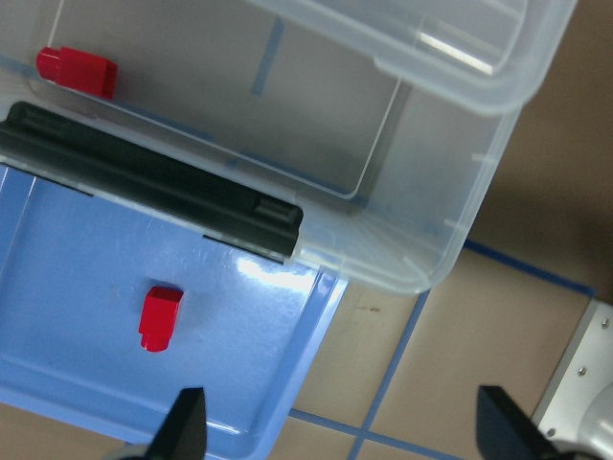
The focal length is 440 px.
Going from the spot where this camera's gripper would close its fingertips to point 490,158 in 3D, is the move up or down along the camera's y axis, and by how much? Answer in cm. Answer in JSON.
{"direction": "up", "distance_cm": 10.3}

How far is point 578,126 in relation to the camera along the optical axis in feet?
1.53

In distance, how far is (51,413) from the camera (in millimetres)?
428

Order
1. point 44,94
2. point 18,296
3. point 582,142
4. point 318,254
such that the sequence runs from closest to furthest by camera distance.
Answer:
1. point 318,254
2. point 44,94
3. point 18,296
4. point 582,142

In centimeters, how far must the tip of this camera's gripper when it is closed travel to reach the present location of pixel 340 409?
35.9

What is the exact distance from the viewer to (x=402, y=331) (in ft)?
1.58

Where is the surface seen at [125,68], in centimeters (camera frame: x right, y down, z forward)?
(-16.7, -14.6, 40.0)

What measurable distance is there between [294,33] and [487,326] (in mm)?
370

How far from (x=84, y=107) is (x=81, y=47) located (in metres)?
0.05

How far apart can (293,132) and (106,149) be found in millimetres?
208

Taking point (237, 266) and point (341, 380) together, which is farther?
point (341, 380)

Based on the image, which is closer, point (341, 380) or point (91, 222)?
point (91, 222)

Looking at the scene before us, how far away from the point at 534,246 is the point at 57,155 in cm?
45.9

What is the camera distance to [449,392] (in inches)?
19.87

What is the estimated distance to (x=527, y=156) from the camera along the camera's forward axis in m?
0.47

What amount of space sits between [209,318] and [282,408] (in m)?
0.12

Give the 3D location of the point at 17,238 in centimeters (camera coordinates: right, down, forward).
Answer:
(-27.4, 0.8, 41.4)

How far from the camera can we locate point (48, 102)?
0.40 m

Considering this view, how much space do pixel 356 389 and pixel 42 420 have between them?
12.91 inches

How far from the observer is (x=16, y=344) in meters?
0.43

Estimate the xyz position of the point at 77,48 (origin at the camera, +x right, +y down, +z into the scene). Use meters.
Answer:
(-0.207, -0.161, 0.392)

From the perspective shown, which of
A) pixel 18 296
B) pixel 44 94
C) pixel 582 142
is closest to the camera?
pixel 44 94

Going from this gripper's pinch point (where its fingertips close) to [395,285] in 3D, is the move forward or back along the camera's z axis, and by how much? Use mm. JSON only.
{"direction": "forward", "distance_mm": 127}

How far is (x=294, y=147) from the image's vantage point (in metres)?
0.43

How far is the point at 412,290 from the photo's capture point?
288 millimetres

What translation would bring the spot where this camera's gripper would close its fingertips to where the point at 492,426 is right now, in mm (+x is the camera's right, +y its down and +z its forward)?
(43, 1, -28)

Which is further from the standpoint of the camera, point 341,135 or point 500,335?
point 500,335
